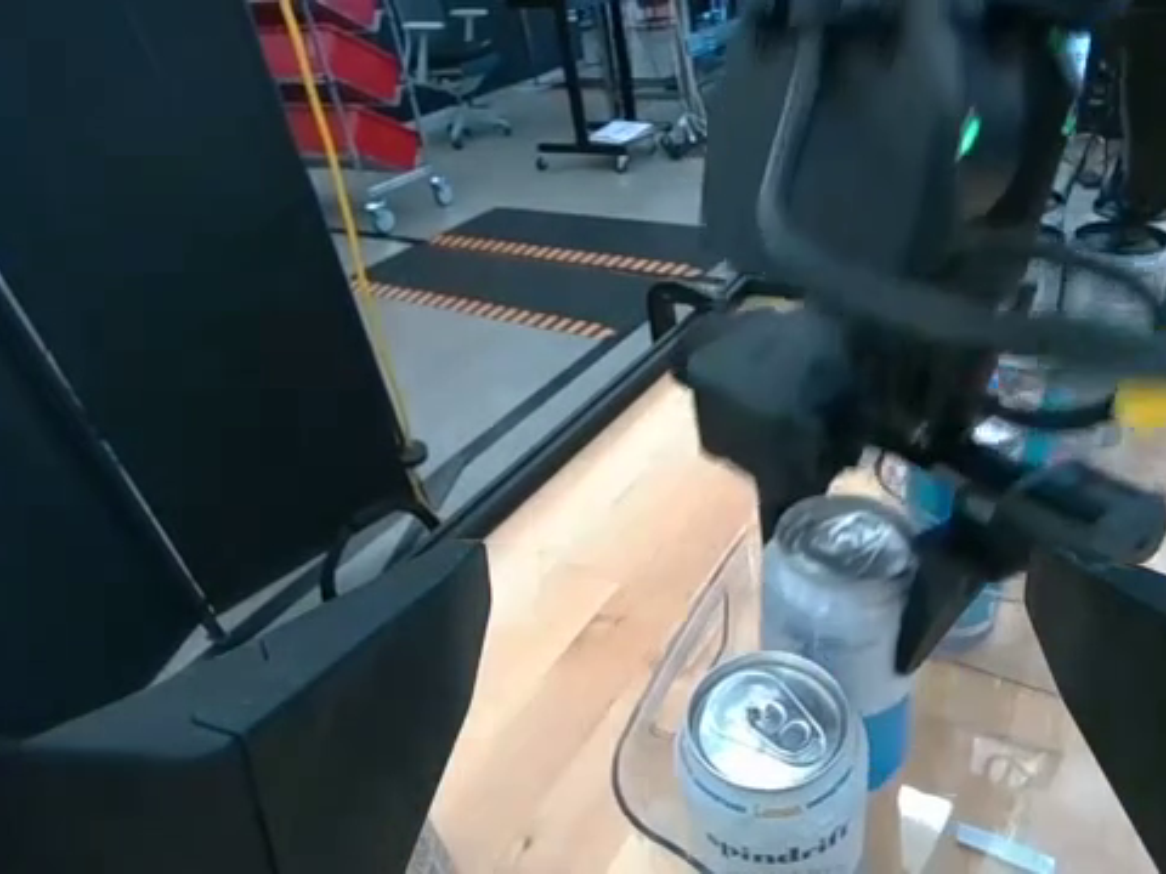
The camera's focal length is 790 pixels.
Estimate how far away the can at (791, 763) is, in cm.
25.8
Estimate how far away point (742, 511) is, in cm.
54.6
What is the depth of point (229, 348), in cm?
166.9
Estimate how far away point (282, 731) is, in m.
0.06
